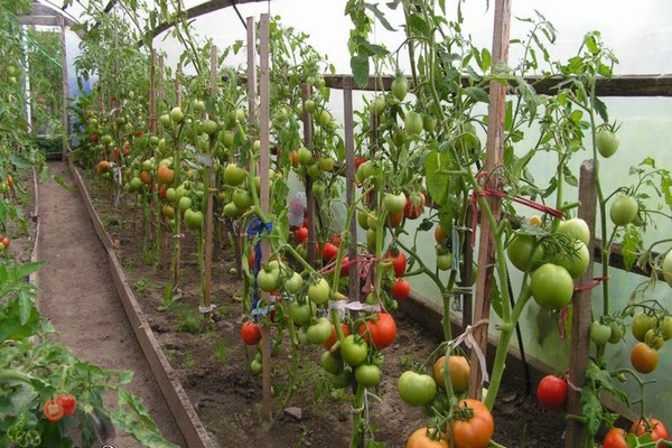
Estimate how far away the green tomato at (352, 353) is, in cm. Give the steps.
Edge pixels: (354, 334), (354, 367)
Real size ≈ 9.2 cm
Size in the image = 367 - 334 = 33 px
Focal length ≈ 700 px
Depth = focal length × real size / size in the image = 700 × 9.2 / 33 = 195.2 cm
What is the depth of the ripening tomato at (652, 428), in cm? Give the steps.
Edge pixels: (631, 426), (669, 437)
Real size ≈ 10.6 cm
Size in the image = √((669 - 631)² + (437 - 426)²) = 40 px
Depth = focal length × real size / size in the image = 700 × 10.6 / 40 = 185.5 cm
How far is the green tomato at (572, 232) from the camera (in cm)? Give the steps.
Edge pixels: (558, 224), (590, 237)
Real size ≈ 7.3 cm
Size in the image = √((590 - 558)² + (237 - 224)²) = 35 px
Depth = focal length × real size / size in the image = 700 × 7.3 / 35 = 146.0 cm
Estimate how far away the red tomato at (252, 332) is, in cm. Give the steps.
Edge pixels: (250, 320), (250, 345)
Real size ≈ 9.5 cm
Size in the image = 345 - 320 = 25 px
Depth = focal length × real size / size in the image = 700 × 9.5 / 25 = 266.0 cm
